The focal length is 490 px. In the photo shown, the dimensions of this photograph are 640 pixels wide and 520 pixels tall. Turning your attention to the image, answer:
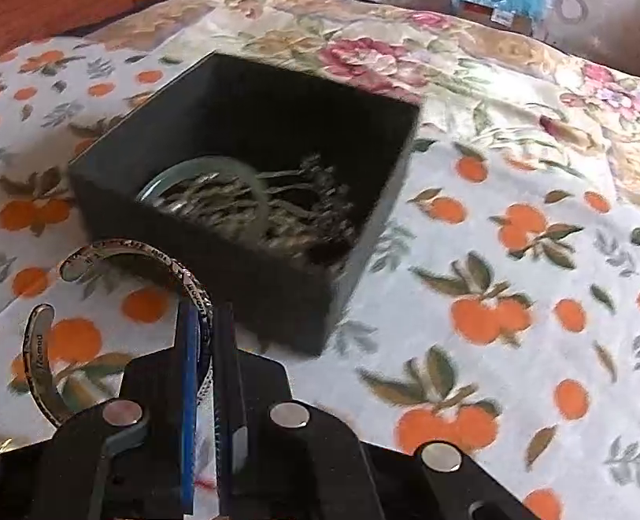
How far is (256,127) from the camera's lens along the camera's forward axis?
0.907ft

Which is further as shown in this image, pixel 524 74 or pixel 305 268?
pixel 524 74

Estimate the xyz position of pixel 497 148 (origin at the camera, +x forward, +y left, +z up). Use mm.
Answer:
(831, -333, 190)

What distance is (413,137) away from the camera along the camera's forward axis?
22.3cm

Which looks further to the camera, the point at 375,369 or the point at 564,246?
the point at 564,246

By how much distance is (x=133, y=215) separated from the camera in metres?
0.184

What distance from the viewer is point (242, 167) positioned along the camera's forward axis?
24.0 cm

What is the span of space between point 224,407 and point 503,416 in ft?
0.505

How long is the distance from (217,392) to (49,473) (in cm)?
3.6

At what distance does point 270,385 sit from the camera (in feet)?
0.311

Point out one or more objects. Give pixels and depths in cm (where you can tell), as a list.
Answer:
- open black box (285, 289): 17.6 cm
- silver cuff bangle (128, 253)
- orange-print cloth (521, 297): 23.7 cm
- glass bangle (207, 171)

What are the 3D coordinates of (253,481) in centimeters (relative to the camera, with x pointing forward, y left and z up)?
(7.4, 0.9, -3.7)

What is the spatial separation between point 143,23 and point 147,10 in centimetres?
10.3

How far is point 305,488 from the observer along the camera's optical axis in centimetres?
7.1

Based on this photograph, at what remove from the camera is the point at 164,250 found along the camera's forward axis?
0.192 metres

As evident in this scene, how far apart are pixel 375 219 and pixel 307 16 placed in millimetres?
1153

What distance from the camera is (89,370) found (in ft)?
0.610

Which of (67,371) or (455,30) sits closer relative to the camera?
(67,371)
